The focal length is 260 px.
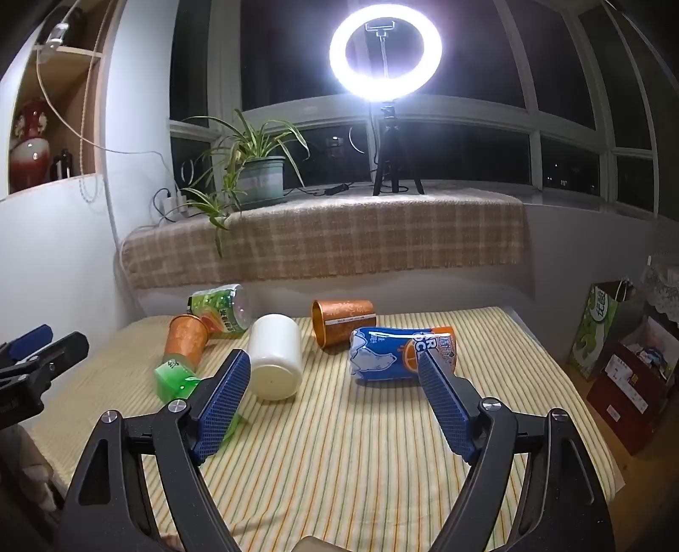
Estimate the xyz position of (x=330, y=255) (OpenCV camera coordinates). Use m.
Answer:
(-0.007, -0.048, 0.463)

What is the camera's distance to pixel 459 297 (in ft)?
1.547

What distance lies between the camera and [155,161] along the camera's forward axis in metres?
0.611

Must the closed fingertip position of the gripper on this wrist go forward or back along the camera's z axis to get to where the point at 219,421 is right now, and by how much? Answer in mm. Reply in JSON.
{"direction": "back", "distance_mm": 52}

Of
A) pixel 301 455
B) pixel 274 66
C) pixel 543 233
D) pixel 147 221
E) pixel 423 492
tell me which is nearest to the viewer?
pixel 423 492

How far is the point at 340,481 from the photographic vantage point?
183 mm

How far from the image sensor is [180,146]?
0.771m

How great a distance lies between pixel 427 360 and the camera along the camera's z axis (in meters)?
0.098

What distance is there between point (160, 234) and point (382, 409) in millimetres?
552

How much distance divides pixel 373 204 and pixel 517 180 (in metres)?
1.135

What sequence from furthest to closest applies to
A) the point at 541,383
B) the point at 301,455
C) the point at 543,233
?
1. the point at 543,233
2. the point at 541,383
3. the point at 301,455

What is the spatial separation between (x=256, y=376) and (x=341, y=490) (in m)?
0.148

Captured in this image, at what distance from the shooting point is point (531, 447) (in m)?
0.051

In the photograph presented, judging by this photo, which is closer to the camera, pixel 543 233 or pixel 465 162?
pixel 543 233

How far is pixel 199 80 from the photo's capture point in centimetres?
86.6

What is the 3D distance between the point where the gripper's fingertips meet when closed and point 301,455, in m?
0.158

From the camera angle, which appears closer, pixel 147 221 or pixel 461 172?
pixel 147 221

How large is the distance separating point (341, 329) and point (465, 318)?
219mm

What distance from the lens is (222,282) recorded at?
50.5 cm

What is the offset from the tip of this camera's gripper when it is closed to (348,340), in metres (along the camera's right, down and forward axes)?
(0.019, 0.049, 0.251)

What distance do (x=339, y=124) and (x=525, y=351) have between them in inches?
44.47

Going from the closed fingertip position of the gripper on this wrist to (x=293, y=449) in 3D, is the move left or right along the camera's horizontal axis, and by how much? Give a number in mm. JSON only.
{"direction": "left", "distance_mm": 42}

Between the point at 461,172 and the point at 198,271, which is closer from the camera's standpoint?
the point at 198,271

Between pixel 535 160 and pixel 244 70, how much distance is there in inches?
60.93

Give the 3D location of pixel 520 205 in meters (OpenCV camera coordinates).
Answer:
(0.351, -0.145, 0.388)

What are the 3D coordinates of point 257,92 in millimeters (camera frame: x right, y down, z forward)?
(-370, -914, 977)

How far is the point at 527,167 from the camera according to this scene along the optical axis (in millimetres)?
990
